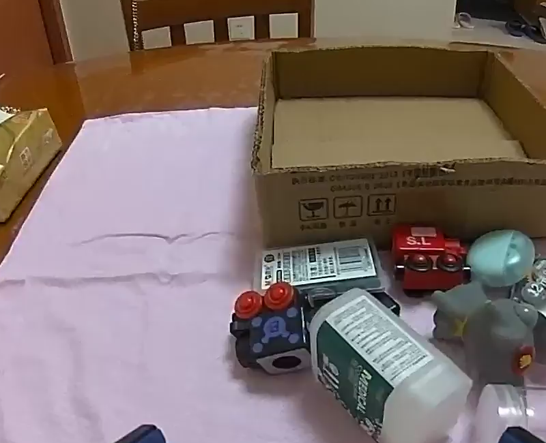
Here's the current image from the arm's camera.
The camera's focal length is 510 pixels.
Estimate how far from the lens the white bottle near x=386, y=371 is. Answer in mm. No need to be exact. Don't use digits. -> Two hundred twenty-four millimetres
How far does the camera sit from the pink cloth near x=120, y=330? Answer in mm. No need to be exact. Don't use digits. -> Three hundred thirty-seven millimetres
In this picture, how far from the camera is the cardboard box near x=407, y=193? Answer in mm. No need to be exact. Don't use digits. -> Three hundred forty-two millimetres
